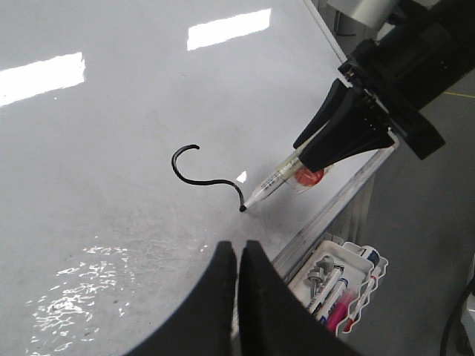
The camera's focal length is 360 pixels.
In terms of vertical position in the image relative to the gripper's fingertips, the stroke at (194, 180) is further up.
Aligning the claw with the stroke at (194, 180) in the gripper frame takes 3.6 centimetres to the left and 6.0 centimetres down.
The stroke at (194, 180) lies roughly 22.2 centimetres from the fingertips.
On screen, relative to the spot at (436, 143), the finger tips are lower.
